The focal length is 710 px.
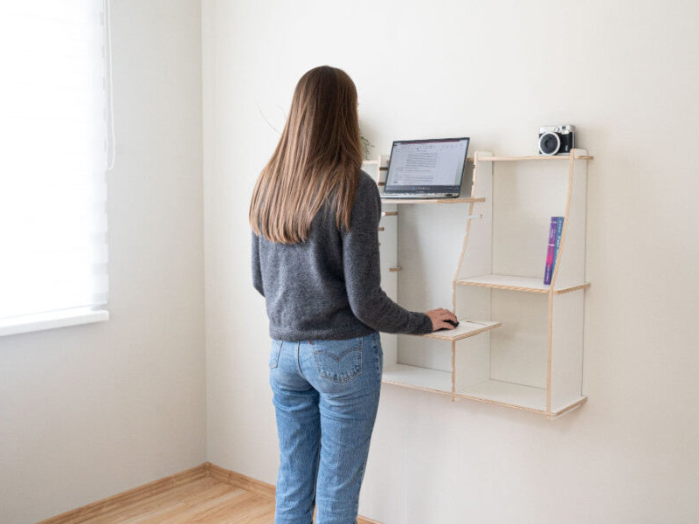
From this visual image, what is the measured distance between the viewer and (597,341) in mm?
2087

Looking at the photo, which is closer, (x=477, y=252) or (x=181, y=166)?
(x=477, y=252)

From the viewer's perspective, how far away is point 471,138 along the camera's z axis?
7.58 feet

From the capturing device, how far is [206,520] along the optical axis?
2.75m

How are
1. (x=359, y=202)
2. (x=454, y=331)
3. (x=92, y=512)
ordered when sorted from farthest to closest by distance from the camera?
(x=92, y=512)
(x=454, y=331)
(x=359, y=202)

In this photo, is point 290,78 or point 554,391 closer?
point 554,391

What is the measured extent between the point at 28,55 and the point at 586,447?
2248 millimetres

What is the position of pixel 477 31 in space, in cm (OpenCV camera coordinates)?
(41, -74, 226)

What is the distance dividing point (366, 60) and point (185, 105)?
0.89m

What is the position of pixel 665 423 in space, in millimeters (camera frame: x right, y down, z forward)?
(879, 449, 1968)

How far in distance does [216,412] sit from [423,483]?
1.09 metres

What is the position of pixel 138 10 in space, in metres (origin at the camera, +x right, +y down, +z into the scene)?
(-0.84, -1.00, 2.82)

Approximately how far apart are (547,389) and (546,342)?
25 cm

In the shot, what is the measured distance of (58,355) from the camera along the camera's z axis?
103 inches

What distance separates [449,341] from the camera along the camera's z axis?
2441 mm

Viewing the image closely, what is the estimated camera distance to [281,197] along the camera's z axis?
1.75 metres

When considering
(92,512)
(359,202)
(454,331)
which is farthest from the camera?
(92,512)

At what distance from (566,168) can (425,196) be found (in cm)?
44

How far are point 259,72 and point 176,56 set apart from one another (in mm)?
376

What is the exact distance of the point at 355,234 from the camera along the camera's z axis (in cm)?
169

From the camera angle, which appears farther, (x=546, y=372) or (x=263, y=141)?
(x=263, y=141)

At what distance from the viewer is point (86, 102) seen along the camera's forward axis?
8.72ft

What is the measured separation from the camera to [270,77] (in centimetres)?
286
